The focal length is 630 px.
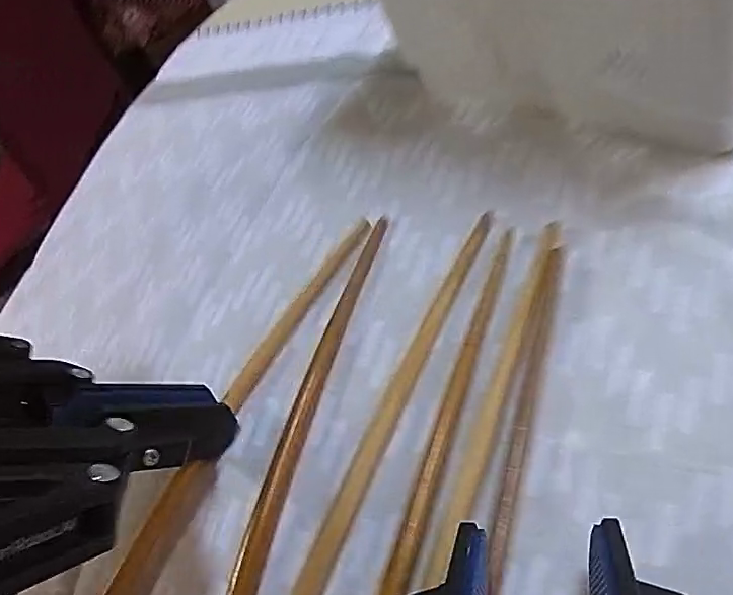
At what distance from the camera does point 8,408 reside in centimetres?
16.3

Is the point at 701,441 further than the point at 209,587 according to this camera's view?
No

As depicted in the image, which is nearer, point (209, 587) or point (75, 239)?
point (209, 587)

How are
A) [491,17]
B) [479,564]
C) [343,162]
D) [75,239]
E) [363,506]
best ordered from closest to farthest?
[479,564]
[363,506]
[491,17]
[343,162]
[75,239]

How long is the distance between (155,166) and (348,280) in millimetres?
174

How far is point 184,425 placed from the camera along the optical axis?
179mm

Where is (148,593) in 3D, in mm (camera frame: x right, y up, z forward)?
(-78, -93, 184)

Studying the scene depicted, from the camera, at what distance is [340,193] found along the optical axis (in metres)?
0.24

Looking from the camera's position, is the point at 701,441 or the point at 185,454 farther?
the point at 185,454

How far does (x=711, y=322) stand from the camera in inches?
5.91

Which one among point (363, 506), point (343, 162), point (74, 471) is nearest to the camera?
point (74, 471)

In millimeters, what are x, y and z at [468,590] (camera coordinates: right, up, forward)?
(15, -47, 93)

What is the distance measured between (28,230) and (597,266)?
45.17 inches

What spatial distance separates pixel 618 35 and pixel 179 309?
0.19 metres

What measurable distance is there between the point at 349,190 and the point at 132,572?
0.16 m

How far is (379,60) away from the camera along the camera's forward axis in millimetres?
289

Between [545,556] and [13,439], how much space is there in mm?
129

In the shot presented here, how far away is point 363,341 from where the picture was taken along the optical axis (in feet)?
0.65

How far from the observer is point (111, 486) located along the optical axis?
0.418 feet

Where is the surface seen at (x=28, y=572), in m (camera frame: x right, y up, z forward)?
(-0.073, -0.050, 0.105)

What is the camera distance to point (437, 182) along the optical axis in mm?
223

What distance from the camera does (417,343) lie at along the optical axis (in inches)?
7.38
